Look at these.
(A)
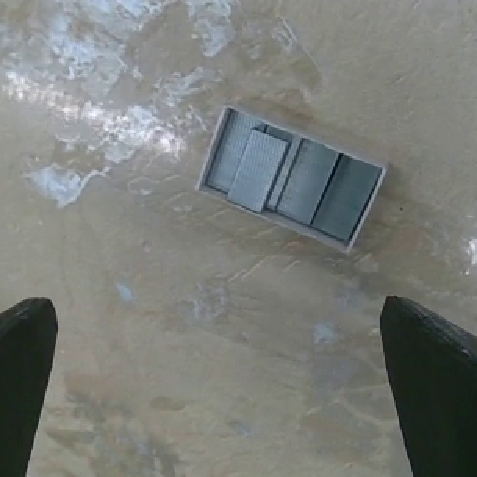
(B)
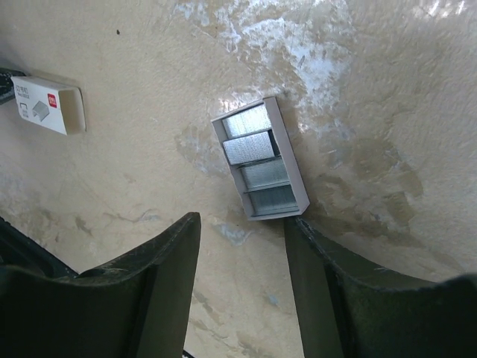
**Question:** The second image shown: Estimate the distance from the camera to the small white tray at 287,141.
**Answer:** about 13.4 cm

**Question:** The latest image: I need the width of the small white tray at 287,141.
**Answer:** about 3.1 cm

